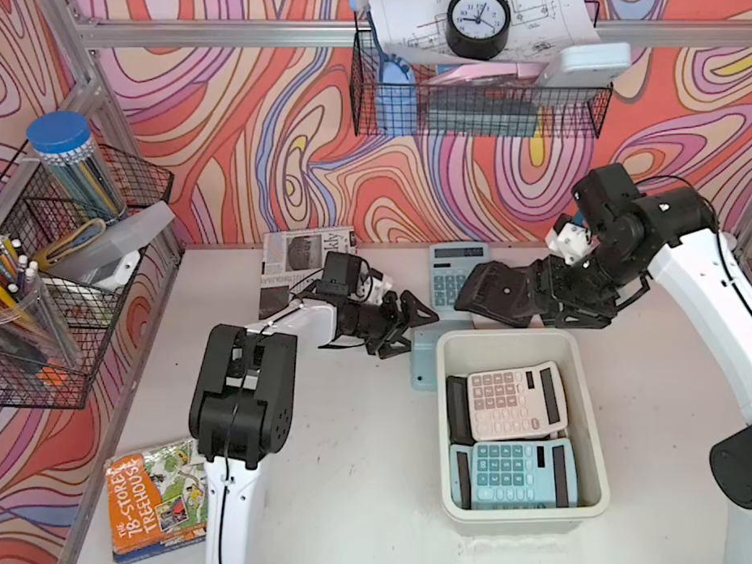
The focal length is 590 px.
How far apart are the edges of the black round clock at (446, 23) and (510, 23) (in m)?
0.09
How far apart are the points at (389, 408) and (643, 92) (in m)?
0.69
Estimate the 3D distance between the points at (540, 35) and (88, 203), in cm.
64.9
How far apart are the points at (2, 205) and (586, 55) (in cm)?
75.1
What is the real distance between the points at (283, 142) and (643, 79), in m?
0.64
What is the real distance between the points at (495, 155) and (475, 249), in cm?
18.4
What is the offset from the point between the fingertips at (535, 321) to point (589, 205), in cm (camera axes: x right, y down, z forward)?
3.9, -13.7, -13.3
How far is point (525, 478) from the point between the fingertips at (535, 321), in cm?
22.6
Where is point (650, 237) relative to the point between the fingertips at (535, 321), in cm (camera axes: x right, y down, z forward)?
7.0, -9.0, -23.6
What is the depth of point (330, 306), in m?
0.81
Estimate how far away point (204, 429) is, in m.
0.61
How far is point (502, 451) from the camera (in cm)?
87.2
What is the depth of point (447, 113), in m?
0.82
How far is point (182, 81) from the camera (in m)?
0.98
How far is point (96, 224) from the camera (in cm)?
77.5
